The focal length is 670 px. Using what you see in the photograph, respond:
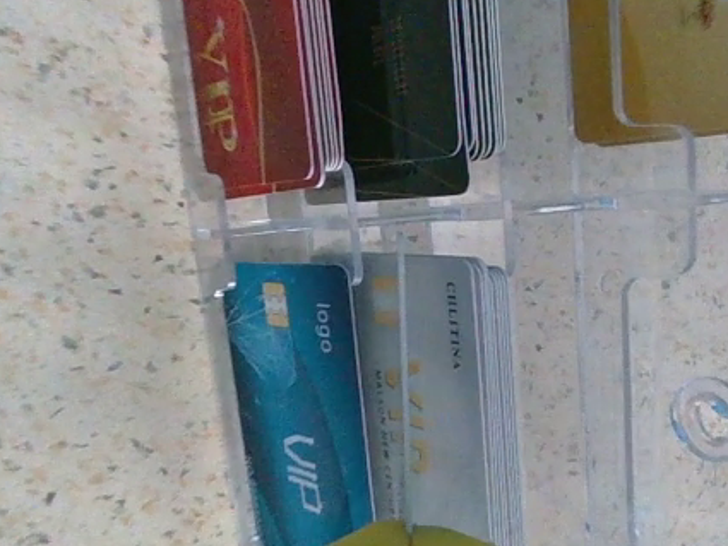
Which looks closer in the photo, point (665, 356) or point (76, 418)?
point (76, 418)

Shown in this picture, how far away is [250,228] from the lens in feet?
0.592

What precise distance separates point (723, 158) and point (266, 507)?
0.195 meters

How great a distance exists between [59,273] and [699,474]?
231mm

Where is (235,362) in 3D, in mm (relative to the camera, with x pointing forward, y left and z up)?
(177, 33, -23)

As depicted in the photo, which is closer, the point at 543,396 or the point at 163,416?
the point at 163,416

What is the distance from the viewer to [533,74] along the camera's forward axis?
0.209 metres

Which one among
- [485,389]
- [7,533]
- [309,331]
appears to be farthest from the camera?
[7,533]

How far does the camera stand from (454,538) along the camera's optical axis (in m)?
0.082

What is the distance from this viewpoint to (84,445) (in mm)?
182

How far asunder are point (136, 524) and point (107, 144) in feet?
0.341

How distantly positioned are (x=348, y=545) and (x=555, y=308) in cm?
15.4

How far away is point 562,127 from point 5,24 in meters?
0.157

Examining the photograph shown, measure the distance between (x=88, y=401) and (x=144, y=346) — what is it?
0.067 feet

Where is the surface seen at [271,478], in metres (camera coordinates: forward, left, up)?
(0.174, 0.024, -0.054)

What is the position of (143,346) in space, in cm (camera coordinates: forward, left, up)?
(18.4, 6.0, -2.0)

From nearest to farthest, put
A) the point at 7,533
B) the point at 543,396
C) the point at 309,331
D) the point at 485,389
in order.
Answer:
1. the point at 485,389
2. the point at 309,331
3. the point at 7,533
4. the point at 543,396

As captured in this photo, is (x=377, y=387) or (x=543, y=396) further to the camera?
(x=543, y=396)

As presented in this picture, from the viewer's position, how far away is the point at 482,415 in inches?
5.42

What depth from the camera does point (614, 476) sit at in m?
0.233

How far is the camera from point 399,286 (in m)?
0.145

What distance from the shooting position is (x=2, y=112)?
170mm

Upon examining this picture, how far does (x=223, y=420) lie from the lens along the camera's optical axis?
0.192 m
